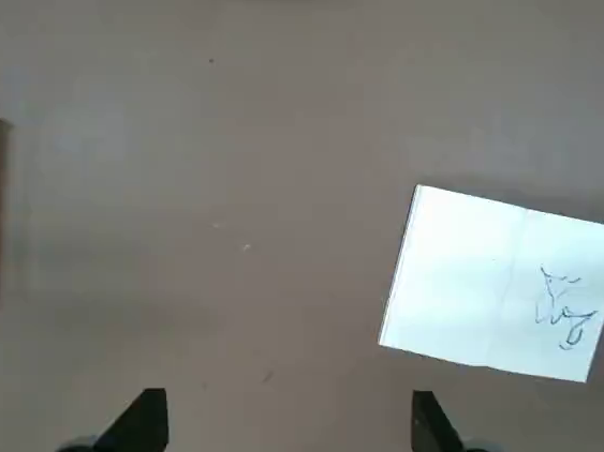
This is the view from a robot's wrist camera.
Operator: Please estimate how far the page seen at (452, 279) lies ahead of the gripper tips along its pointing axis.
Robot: about 38.1 cm
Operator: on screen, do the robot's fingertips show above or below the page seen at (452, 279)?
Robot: below
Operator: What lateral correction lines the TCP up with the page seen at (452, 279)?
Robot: 17.9 cm to the right
